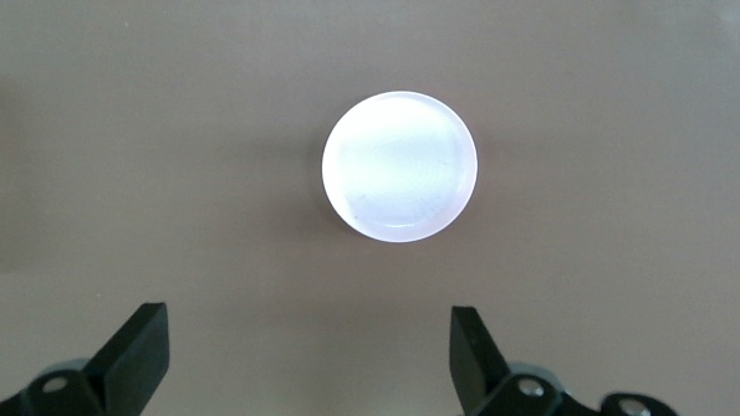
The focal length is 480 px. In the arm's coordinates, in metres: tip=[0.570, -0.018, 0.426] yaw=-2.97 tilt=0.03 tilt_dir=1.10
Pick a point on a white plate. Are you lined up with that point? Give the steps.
White plate: at (401, 155)
Going straight down, the gripper lands at: (338, 143)
Gap right in the picture ~ 0.076 m
Gap up in the picture ~ -0.016 m
Picture right, in the arm's axes = (cos(yaw), sin(yaw)) = (cos(-2.97), sin(-2.97)) = (-0.985, -0.171)
Picture up, in the arm's axes = (-sin(yaw), cos(yaw)) = (0.171, -0.985)
Move = gap right * picture right + gap up * picture up = 0.076 * (-0.985, -0.171) + (-0.016) * (0.171, -0.985) = (-0.078, 0.003) m
Goal = tip + move = (0.570, -0.018) + (-0.078, 0.003) = (0.492, -0.015) m
Distance to move = sqrt((-0.078)**2 + 0.003**2) = 0.078 m
Lined up (within 0.02 m)? 0.078 >= 0.02, so no
